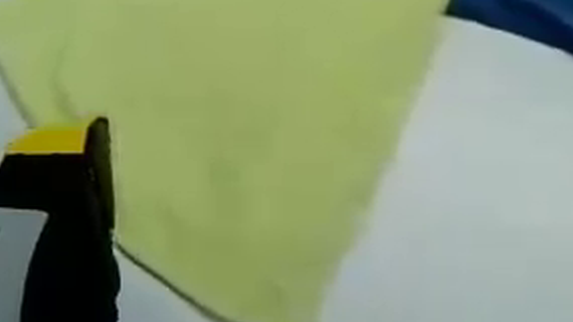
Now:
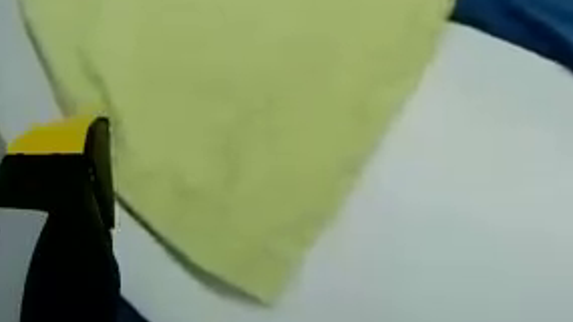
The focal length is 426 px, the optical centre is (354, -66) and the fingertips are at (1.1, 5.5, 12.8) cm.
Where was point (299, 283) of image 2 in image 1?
[316, 313]
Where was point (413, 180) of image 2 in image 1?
[424, 191]
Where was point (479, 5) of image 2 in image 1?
out of view
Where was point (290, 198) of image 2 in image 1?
[296, 227]
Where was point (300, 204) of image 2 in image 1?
[307, 233]
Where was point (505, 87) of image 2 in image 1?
[508, 81]
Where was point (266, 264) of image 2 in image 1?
[280, 299]
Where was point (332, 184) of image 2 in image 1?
[339, 204]
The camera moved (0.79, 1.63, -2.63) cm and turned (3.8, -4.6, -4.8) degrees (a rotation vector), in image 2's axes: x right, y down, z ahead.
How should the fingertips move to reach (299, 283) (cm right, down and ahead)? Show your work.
In image 1: (316, 313)
Lens distortion: too large to triangulate
Depth ≈ 16.8 cm
Right of the camera ≈ -2.9 cm
Down from the camera ≈ 18.5 cm
From the fingertips = (right, down, depth) - fingertips = (-2.9, 18.5, 16.8) - (1.1, 5.5, 12.8) = (-4.0, 13.0, 4.0) cm
Would closing now pinch that exact spot? no
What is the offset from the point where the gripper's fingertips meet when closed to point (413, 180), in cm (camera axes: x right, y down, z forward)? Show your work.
In image 1: (424, 191)
Lens distortion: too large to triangulate
Depth ≈ 21.8 cm
Right of the camera ≈ 3.5 cm
Down from the camera ≈ 14.4 cm
From the fingertips = (right, down, depth) - fingertips = (3.5, 14.4, 21.8) - (1.1, 5.5, 12.8) = (2.4, 8.9, 9.0) cm
Would closing now pinch that exact spot? no
